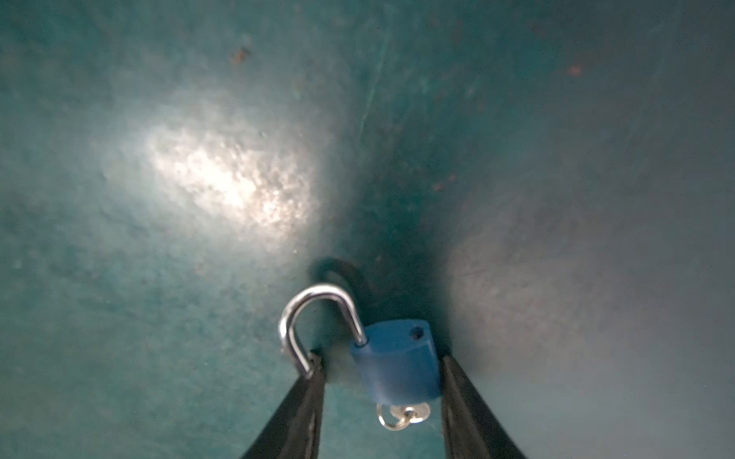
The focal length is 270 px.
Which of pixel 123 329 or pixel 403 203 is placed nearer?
pixel 403 203

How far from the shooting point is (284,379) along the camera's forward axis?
0.10m

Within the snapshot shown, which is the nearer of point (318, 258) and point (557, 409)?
point (318, 258)

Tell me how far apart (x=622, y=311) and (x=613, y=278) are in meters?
0.01

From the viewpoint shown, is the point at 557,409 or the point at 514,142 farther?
the point at 557,409

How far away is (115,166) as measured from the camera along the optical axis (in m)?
0.07

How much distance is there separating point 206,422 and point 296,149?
0.373 ft

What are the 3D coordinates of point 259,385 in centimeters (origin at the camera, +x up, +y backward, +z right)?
(-5.3, -10.3, -3.9)

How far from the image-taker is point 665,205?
6.6 cm

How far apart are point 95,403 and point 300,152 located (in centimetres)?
12.5

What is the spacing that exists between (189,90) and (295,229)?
0.04m

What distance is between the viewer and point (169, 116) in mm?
61

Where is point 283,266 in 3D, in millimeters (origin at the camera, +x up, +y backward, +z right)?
(-10, -78, -23)

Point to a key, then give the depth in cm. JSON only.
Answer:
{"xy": [402, 416], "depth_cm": 10.7}

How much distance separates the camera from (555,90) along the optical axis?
55mm

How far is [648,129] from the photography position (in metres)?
0.06

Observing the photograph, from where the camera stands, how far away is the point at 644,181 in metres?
0.06

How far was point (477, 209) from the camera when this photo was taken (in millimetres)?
68
